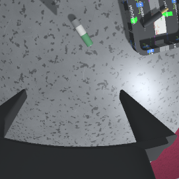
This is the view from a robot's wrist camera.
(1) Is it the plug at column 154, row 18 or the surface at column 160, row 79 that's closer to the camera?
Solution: The plug at column 154, row 18 is the nearer one.
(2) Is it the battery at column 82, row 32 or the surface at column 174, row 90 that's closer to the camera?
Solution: The battery at column 82, row 32 is the nearer one.
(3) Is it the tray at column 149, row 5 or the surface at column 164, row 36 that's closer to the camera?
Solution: The tray at column 149, row 5 is the nearer one.
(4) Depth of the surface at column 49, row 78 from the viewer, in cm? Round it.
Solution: 22 centimeters or so.
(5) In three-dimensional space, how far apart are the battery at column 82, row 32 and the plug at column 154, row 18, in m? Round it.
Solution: Around 0.11 meters, point to point.
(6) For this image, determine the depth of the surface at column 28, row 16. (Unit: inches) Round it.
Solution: Its depth is about 6 inches.
